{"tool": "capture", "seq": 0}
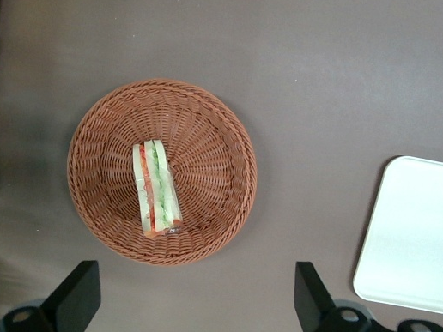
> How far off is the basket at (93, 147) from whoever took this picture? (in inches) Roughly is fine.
21 inches.
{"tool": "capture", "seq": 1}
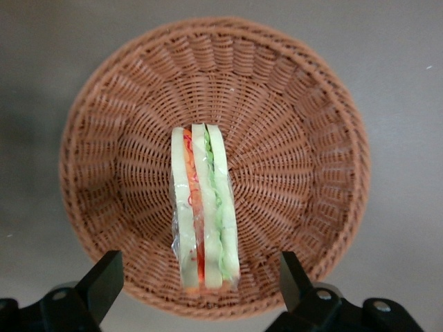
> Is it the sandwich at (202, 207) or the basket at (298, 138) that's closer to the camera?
The sandwich.
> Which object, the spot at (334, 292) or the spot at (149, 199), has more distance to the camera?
The spot at (149, 199).
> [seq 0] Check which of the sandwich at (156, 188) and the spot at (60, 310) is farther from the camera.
The sandwich at (156, 188).
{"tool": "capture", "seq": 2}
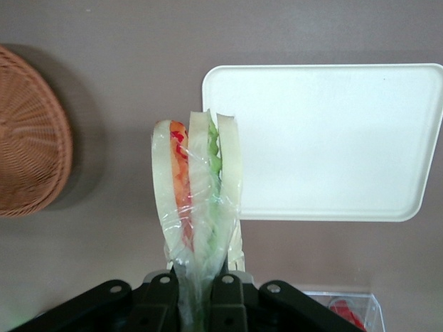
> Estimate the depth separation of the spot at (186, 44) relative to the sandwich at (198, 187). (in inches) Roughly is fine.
11 inches.
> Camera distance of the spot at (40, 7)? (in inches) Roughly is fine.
17 inches.
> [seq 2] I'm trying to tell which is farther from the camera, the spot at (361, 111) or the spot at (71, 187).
The spot at (71, 187).
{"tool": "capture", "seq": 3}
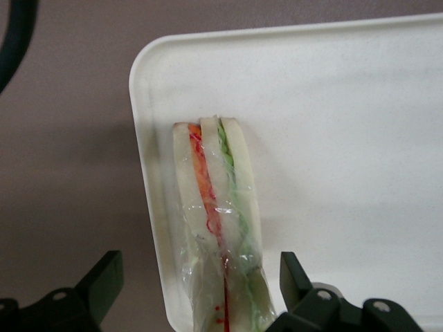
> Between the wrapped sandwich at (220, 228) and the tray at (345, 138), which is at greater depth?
The tray.
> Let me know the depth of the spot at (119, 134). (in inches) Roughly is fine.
8 inches.
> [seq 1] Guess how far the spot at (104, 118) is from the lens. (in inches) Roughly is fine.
10 inches.
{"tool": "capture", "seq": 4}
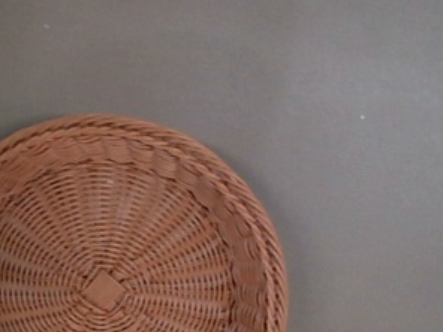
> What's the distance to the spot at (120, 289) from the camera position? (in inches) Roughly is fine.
19 inches.
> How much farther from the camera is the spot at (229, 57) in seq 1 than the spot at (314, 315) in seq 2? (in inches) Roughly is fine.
6 inches.
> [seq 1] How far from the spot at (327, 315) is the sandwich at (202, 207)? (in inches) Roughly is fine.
5 inches.
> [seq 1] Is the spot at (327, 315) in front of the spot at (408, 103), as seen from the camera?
Yep.
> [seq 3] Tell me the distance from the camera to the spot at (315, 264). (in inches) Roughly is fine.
9 inches.
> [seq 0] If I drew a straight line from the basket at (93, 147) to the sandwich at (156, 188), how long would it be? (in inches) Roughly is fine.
5 inches.
